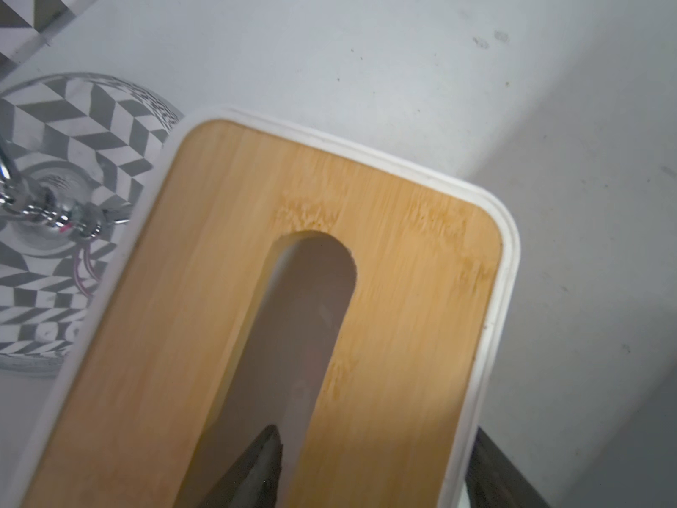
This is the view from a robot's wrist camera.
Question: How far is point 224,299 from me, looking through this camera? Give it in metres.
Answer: 0.083 metres.

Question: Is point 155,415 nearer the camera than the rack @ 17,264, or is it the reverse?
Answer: Point 155,415.

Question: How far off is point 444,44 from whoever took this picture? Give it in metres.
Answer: 0.183 metres.

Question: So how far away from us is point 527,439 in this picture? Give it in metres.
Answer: 0.130 metres.

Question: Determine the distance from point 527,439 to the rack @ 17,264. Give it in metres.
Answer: 0.271 metres.

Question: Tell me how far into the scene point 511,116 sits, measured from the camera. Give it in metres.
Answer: 0.170 metres.

